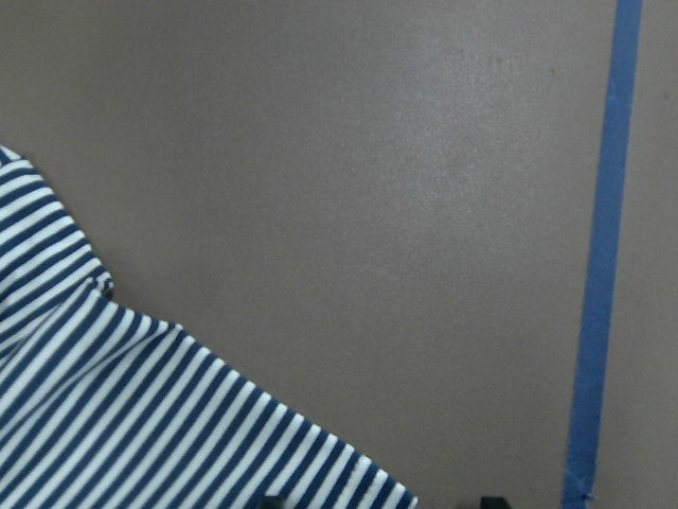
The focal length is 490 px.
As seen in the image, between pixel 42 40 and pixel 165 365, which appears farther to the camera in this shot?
pixel 42 40

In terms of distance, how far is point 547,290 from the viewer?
17.0 centimetres

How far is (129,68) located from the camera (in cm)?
18.0

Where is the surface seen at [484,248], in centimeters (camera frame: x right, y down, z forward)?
(5.1, -0.2, 17.2)

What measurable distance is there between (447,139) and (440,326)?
0.068m

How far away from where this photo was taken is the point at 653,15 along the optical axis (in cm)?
19.5

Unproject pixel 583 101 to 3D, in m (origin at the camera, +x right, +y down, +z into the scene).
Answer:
(0.092, -0.058, 0.186)

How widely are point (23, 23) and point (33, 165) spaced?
5.7 centimetres

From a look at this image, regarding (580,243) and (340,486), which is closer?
(340,486)

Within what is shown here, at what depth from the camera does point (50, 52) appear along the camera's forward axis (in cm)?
18.0

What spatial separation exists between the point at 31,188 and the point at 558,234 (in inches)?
7.15

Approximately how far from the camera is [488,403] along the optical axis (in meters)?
0.162

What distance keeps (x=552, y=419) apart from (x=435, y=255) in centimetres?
6.6

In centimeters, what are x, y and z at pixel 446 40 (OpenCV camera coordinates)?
(4.1, -8.2, 18.8)

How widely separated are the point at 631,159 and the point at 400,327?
107mm

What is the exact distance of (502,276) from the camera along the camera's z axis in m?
0.171

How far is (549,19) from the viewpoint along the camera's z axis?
0.192m

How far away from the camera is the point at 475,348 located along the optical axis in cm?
16.5

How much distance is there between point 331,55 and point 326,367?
115mm

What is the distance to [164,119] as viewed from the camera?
0.177m
